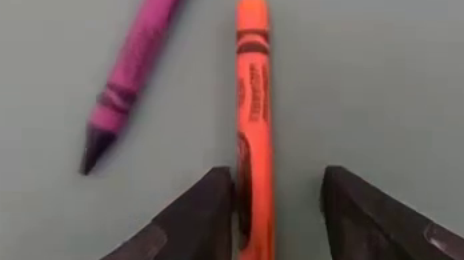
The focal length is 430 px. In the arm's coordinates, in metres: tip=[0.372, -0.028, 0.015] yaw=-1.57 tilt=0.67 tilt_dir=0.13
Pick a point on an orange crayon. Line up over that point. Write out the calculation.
Orange crayon: at (255, 111)
Where the gripper would land: (278, 192)
Gap right in the image ≈ -0.005 m
Gap up in the image ≈ 0.021 m
Image right, in the arm's axes = (cos(yaw), sin(yaw)) = (cos(-1.57), sin(-1.57)) = (0.001, -1.000)
Image up, in the arm's axes = (-sin(yaw), cos(yaw)) = (1.000, 0.001)
Move = gap right · image right + gap up · image up = -0.005 · (0.001, -1.000) + 0.021 · (1.000, 0.001) = (0.021, 0.005) m
Goal = tip + move = (0.372, -0.028) + (0.021, 0.005) = (0.393, -0.023) m
Length of the move = √(0.021² + 0.005²) = 0.022 m
Lined up already (within 0.02 m)? 0.022 ≥ 0.02, so no
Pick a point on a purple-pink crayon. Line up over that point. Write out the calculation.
Purple-pink crayon: at (158, 19)
Where the gripper would land: (278, 192)
Gap right in the image ≈ -0.033 m
Gap up in the image ≈ 0.049 m
Image right, in the arm's axes = (cos(yaw), sin(yaw)) = (cos(-1.57), sin(-1.57)) = (0.001, -1.000)
Image up, in the arm's axes = (-sin(yaw), cos(yaw)) = (1.000, 0.001)
Move = gap right · image right + gap up · image up = -0.033 · (0.001, -1.000) + 0.049 · (1.000, 0.001) = (0.049, 0.033) m
Goal = tip + move = (0.372, -0.028) + (0.049, 0.033) = (0.421, 0.005) m
Length of the move = √(0.049² + 0.033²) = 0.059 m
Lined up already (within 0.02 m)? 0.059 ≥ 0.02, so no
